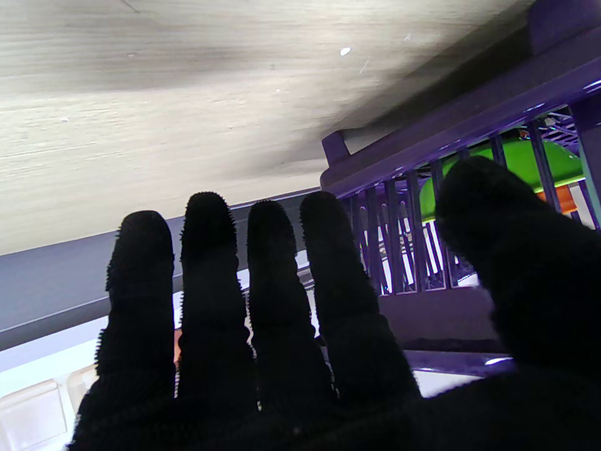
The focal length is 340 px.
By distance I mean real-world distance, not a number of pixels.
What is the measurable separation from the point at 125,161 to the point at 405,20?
0.203 m

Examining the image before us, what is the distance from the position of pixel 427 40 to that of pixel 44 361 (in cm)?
56.7

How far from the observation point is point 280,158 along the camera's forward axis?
361 mm

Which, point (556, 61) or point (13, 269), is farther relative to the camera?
point (13, 269)

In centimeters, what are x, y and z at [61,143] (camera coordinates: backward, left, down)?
(-18.8, 14.0, -4.8)

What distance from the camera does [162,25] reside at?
131 mm

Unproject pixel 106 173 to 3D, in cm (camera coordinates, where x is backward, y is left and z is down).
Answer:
(-25.4, 15.1, -4.0)

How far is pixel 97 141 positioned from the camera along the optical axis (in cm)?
20.2

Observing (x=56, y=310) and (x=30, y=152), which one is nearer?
(x=30, y=152)

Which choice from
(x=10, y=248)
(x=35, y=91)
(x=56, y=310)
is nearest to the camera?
(x=35, y=91)

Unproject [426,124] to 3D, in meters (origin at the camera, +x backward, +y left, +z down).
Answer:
(-0.247, -0.087, -0.071)

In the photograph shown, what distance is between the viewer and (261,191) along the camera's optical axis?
1.626 ft

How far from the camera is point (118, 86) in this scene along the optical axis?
6.22 inches

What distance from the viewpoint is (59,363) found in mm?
441

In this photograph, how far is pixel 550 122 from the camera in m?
0.219

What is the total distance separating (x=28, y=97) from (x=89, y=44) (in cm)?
4.4

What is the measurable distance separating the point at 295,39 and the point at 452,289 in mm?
174

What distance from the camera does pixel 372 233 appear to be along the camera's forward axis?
295 mm

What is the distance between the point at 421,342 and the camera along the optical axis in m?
0.242

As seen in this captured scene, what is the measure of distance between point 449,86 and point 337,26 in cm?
18.0

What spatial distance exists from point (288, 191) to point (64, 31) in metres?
0.447

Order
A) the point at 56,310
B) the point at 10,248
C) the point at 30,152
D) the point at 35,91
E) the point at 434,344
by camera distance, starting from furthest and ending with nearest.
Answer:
1. the point at 56,310
2. the point at 10,248
3. the point at 434,344
4. the point at 30,152
5. the point at 35,91

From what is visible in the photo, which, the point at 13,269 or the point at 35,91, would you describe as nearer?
the point at 35,91
